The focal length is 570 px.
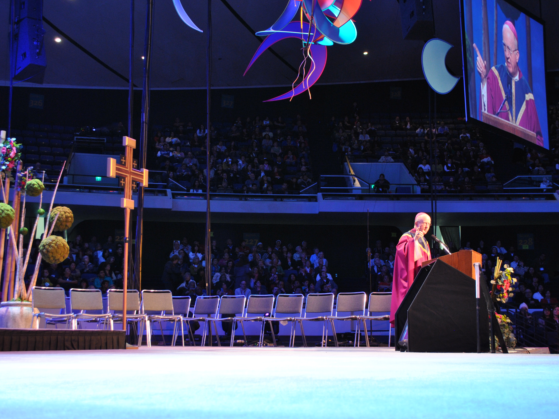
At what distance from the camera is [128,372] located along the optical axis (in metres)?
1.98

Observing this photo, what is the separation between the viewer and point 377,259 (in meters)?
13.9

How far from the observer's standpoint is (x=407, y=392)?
1.26 m

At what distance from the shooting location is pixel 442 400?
1096 millimetres

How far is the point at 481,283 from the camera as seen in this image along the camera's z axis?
4.71 metres

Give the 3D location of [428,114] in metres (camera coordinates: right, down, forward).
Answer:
(4.63, -2.94, 17.53)

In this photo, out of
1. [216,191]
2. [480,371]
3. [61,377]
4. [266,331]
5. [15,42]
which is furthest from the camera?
[216,191]

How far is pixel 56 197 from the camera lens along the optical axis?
14.5 metres

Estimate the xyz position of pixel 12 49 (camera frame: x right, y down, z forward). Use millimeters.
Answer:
(-5626, -3383, 12154)

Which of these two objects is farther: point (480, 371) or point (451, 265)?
point (451, 265)

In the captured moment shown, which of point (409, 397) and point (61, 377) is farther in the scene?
point (61, 377)

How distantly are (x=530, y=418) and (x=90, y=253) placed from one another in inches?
507

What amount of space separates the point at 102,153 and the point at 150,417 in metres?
17.3

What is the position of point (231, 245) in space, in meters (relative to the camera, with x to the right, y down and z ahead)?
(-1.44, 1.08, 17.26)

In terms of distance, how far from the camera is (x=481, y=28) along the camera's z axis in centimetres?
914

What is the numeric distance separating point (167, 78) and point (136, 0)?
395 centimetres

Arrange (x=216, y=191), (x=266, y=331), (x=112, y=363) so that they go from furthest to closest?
(x=216, y=191), (x=266, y=331), (x=112, y=363)

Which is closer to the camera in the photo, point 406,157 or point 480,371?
point 480,371

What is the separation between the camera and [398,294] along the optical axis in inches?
230

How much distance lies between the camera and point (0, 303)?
17.4ft

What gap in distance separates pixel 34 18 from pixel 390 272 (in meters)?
9.59

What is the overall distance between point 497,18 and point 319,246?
1028 cm

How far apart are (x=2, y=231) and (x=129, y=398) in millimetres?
4791
